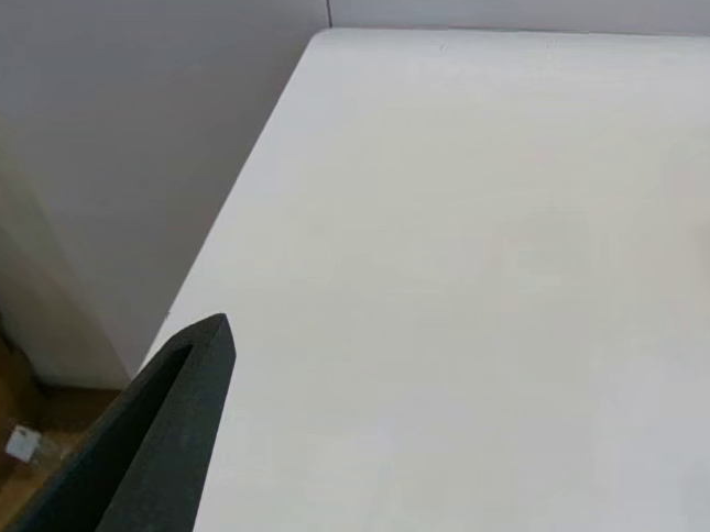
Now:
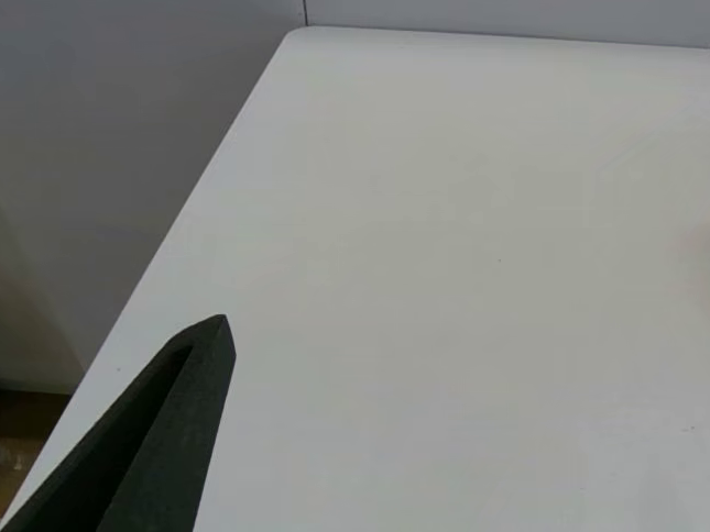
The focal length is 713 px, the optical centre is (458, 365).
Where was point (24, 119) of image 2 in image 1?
[63, 126]
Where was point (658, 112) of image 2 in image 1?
[678, 104]
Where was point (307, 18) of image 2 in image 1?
[331, 19]
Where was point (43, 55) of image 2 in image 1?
[80, 65]
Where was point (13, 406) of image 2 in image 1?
[59, 401]
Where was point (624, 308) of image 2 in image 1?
[644, 302]
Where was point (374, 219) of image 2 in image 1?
[402, 220]
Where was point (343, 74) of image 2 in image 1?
[369, 76]
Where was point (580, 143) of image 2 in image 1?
[600, 138]
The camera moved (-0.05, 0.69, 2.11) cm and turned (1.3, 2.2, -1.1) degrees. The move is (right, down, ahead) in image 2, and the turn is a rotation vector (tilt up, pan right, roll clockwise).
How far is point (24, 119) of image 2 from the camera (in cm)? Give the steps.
Match in image 1: (63, 126)
Lens distortion: small
Corrected for the turn = (63, 126) rotated by (-1.3, -2.2, 1.1) degrees = (34, 131)
Parallax in y = 131 − 119 = 12 px
Pixels from centre = 131 − 365 = -234 px
Depth = (focal length × move down − pixels from centre × move ahead) / parallax = (713 × 0.69 − (-234) × 2.11) / 12 = (491.97 − (-493.74)) / 12 = 985.71 / 12 = 82.1 cm
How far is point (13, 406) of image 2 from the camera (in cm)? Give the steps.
Match in image 1: (59, 401)
Lens distortion: small
Corrected for the turn = (59, 401) rotated by (-1.3, -2.2, 1.1) degrees = (21, 410)
Parallax in x = 21 − 13 = 8 px, too small to triangulate
Depth ≈ 129.6 cm
